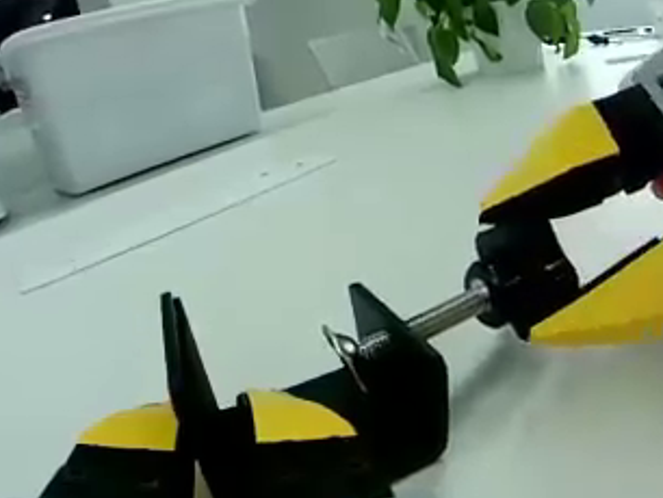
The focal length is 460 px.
As far as I can tell, point (92,351) is 0.19 meters from the camera.
The distance between the camera and point (263,276) comes out to 0.24 meters.
From the viewpoint of this photo, point (612,154) is 0.11 meters away.
Point (321,53) and point (92,351) sit about 1.28 meters from each other.
Comparing point (308,141) and point (321,53), the more distant object is point (321,53).
The range from the camera to point (590,362) is 0.13 meters.
The z-distance from the camera to point (456,167) is 0.34 meters.
Point (456,167) and point (612,154) sit about 0.23 meters from each other.
